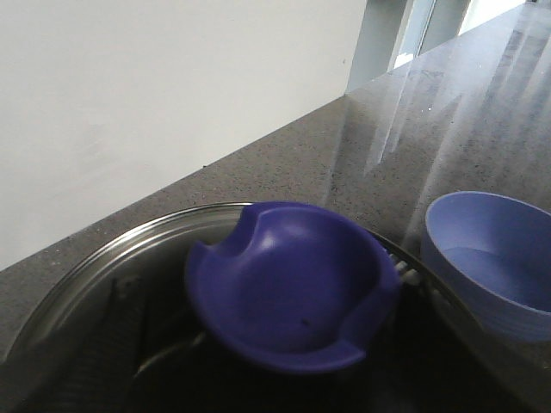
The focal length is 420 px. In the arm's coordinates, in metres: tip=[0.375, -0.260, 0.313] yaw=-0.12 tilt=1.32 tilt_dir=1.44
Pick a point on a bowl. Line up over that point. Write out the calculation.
Bowl: at (297, 290)
Going straight down, the gripper lands at: (273, 320)
Error right in the picture: about 0.008 m
Error up in the picture: about 0.011 m
Picture right, in the arm's axes = (cos(yaw), sin(yaw)) = (cos(-0.12), sin(-0.12)) = (0.993, -0.120)
Picture up, in the arm's axes = (-sin(yaw), cos(yaw)) = (0.120, 0.993)
Move = error right * picture right + error up * picture up = 0.008 * (0.993, -0.120) + 0.011 * (0.120, 0.993) = (0.009, 0.010) m
New position = tip + move = (0.375, -0.260) + (0.009, 0.010) = (0.384, -0.250) m
Distance to move = sqrt(0.009^2 + 0.010^2) = 0.013 m
Lined up before moving (within 0.02 m)? 0.013 < 0.02, so yes
